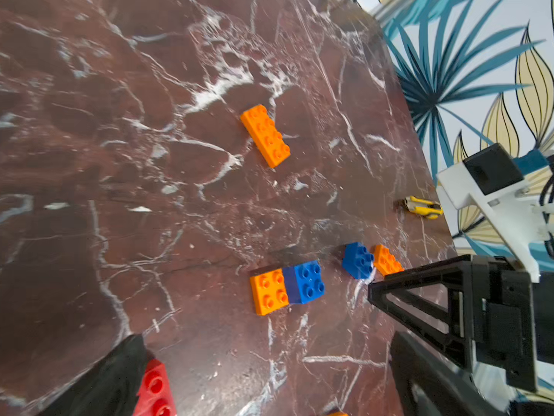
<question>Suppose someone rolled the red square plastic brick near (155, 411) directly at the orange brick near (258, 124). Would it head toward the right or left of the photo?</question>
<answer>right</answer>
<question>Suppose an object were set at the exact midpoint of the red square plastic brick near (155, 411) and the orange brick near (258, 124). Would it show up left of the red square plastic brick near (155, 411) in the image?</question>
<answer>no</answer>
